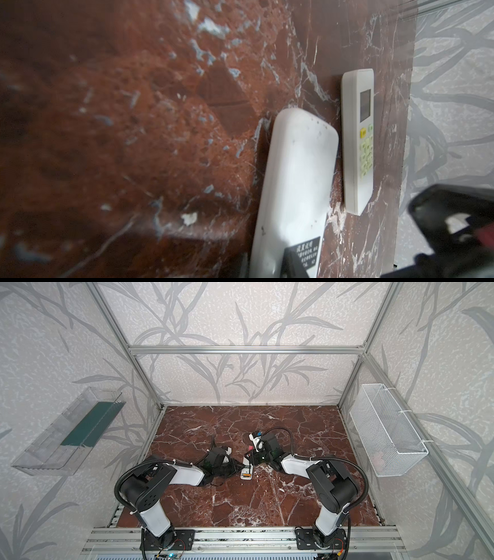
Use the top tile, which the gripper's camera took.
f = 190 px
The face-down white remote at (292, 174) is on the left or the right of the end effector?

right

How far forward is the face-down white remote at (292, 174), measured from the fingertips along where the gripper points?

0.020 metres

